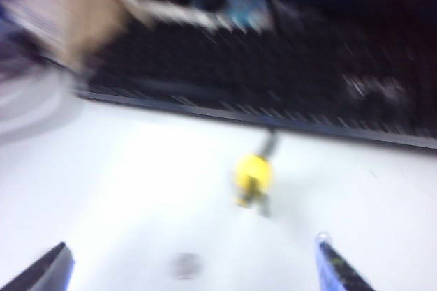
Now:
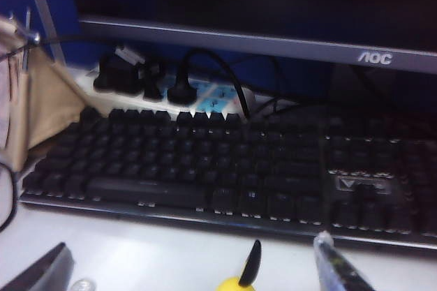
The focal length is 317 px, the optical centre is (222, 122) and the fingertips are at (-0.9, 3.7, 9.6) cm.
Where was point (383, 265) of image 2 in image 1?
[379, 157]
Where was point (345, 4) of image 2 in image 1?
out of view
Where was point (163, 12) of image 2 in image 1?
out of view
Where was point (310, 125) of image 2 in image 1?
[335, 40]
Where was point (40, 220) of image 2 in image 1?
[99, 112]
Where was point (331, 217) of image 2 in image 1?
[341, 118]
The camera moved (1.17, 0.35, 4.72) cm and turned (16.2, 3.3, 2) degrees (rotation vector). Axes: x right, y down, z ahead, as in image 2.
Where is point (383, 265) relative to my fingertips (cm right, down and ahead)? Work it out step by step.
In image 1: (379, 157)
Lens distortion: small
With the camera's turn undone = (379, 157) rotated by (-16.2, -3.3, -2) degrees = (370, 245)
Disparity in y = 245 - 265 = -20 px
Pixels from centre = 245 - 122 = 123 px
Depth = (focal length × move down - pixels from centre × move ahead) / disparity = (317 × 0.35 - 123 × 4.72) / (-20) = (110.95 - 580.56) / (-20) = -469.61 / (-20) = 23.5 cm
Right of the camera = (x - centre x) × depth / focal length = (383 - 222) × 23.5 / 317 = 11.9 cm
Down from the camera = (y - centre y) × depth / focal length = (265 - 122) × 23.5 / 317 = 10.6 cm
Offset = (right, down, depth) - fingertips = (11.9, 10.6, 23.5) - (-0.9, 3.7, 9.6) = (12.8, 6.9, 13.9) cm
Between the fingers? no
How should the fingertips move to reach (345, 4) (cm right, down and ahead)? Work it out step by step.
In image 1: out of view, so can't triangulate
Depth ≈ 23.2 cm
Right of the camera = (x - centre x) × depth / focal length = (345 - 222) × 23.2 / 317 = 9.0 cm
Down from the camera = (y - centre y) × depth / focal length = (4 - 122) × 23.2 / 317 = -8.6 cm
Offset = (right, down, depth) - fingertips = (9.0, -8.6, 23.2) - (-0.9, 3.7, 9.6) = (9.9, -12.3, 13.6) cm
Between the fingers? no
